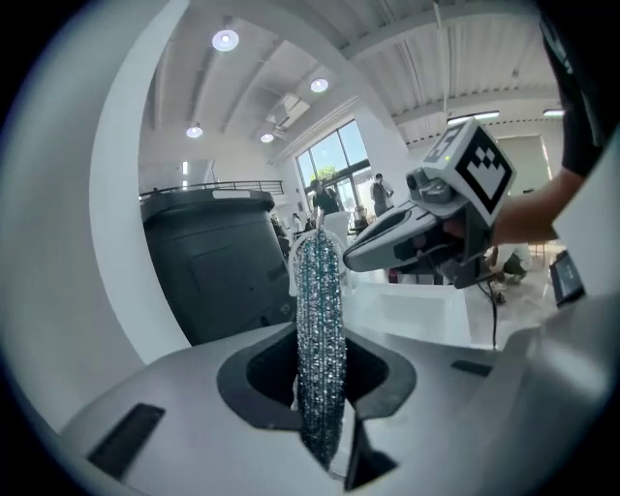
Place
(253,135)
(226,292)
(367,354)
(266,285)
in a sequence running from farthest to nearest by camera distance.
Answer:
(253,135) > (266,285) > (226,292) > (367,354)

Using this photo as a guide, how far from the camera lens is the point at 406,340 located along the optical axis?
0.063 meters

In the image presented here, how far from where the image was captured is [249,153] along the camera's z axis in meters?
5.477

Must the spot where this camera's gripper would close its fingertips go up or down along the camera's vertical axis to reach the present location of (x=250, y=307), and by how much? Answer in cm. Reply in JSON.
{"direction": "down", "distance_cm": 15.8}

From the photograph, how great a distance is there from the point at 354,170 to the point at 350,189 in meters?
0.762

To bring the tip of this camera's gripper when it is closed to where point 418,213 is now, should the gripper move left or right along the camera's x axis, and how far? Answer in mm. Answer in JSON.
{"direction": "right", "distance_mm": 105}

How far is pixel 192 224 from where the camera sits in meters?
0.337

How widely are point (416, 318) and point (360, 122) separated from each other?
222.28 inches

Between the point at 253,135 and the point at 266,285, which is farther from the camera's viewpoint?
the point at 253,135

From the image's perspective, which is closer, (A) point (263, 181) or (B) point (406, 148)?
(B) point (406, 148)

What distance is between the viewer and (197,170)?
436.9 centimetres

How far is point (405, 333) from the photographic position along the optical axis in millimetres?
431

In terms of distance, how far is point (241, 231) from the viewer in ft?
1.588

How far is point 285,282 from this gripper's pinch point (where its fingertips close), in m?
0.548

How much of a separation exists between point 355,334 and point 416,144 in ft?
16.232

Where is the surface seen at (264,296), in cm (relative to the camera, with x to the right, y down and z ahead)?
(-17.8, 19.0, 52.0)

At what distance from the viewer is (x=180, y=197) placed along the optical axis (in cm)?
27.6

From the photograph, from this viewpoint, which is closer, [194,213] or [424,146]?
[194,213]

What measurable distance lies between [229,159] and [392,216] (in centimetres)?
683.8

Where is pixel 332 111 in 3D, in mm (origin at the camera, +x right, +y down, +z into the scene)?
(712, -4642, 3913)

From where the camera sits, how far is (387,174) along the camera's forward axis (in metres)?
4.058

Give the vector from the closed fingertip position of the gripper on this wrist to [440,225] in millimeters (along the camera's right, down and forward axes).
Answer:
(114, -74, 2)

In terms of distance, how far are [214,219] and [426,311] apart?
0.837 m

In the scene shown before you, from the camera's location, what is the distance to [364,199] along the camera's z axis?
16.958 ft

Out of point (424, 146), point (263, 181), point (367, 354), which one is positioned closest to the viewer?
point (367, 354)

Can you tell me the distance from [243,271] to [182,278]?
193mm

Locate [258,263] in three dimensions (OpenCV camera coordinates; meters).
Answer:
(-0.202, 0.061, 0.525)
